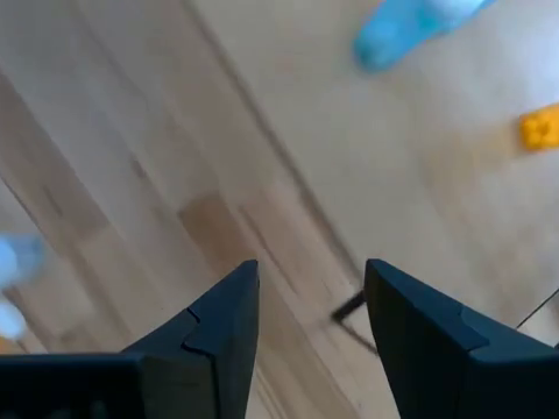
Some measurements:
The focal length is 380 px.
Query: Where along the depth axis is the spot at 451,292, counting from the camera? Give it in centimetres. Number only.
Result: 18.8
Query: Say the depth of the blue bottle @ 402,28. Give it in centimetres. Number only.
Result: 15.4
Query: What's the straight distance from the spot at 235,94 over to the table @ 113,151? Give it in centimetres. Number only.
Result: 10.8
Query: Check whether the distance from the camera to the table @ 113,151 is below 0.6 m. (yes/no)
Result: yes
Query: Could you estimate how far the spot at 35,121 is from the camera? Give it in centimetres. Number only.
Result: 27.9
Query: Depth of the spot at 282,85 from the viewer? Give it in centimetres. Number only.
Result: 17.2
